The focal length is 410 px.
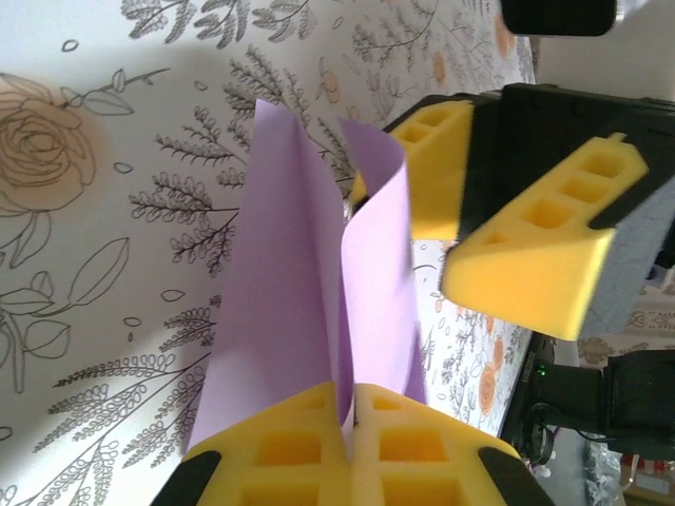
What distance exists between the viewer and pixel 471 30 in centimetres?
33.1

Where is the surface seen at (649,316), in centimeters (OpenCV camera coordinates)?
(46.8, 9.6, 61.7)

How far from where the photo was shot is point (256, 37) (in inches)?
5.71

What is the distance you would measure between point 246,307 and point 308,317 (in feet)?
0.072

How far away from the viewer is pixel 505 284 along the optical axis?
103 mm

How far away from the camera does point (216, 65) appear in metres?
0.131

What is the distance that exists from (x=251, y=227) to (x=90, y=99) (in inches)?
2.25

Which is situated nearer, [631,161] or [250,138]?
[631,161]

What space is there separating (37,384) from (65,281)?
0.91 inches

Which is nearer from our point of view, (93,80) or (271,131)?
(93,80)

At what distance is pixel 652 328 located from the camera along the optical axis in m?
0.613

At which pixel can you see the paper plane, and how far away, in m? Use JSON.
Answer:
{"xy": [285, 295], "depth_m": 0.140}

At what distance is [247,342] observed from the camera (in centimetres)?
13.3

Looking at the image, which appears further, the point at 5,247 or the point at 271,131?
the point at 271,131

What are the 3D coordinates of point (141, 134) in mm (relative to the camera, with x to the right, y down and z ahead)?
(-54, -32, 111)

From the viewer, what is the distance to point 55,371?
0.093 m

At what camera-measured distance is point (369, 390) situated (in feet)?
0.279

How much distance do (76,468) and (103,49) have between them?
4.07 inches
